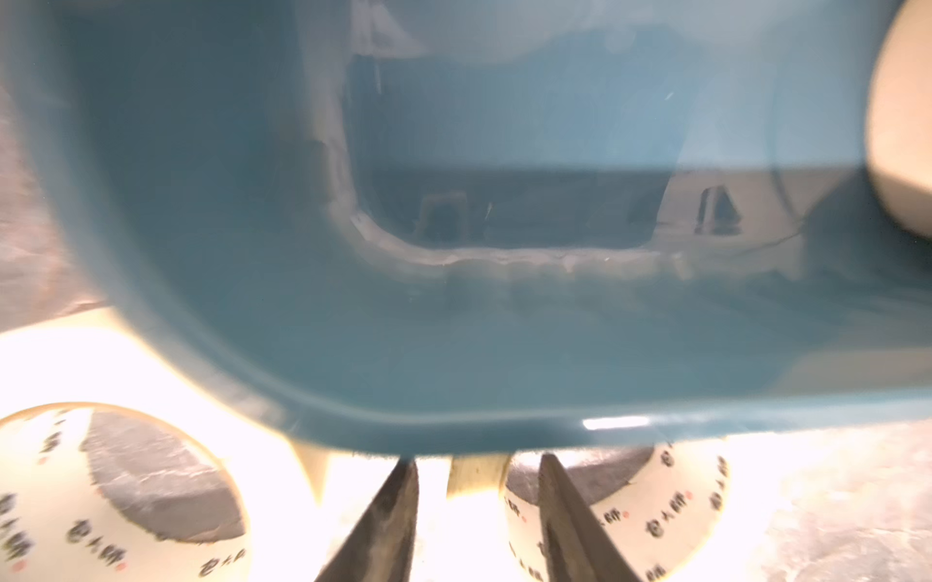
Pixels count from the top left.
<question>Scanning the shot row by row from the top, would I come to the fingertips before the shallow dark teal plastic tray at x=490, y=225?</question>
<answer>No.</answer>
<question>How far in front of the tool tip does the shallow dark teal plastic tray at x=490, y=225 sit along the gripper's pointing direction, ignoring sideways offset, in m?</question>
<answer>0.054 m.</answer>
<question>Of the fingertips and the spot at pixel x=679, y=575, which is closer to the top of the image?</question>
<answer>The fingertips.</answer>
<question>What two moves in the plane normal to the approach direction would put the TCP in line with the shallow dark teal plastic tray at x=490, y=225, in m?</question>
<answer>0.006 m to the right / 0.053 m up.</answer>
